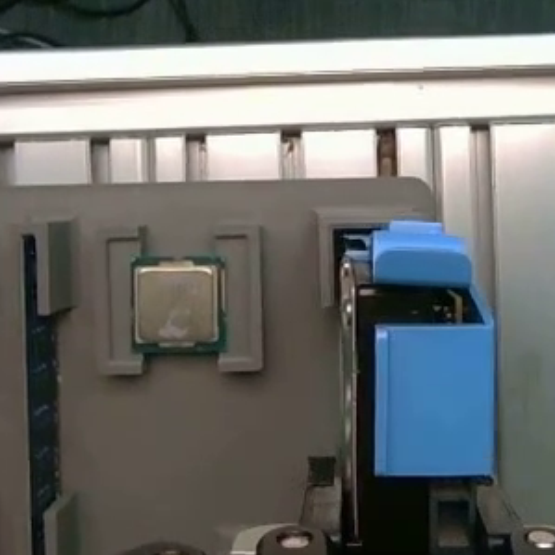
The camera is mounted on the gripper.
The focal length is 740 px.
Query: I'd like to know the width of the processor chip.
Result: 1.4 in
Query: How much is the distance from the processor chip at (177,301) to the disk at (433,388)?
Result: 7.4 in
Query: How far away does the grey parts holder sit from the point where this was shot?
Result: 11.7 in
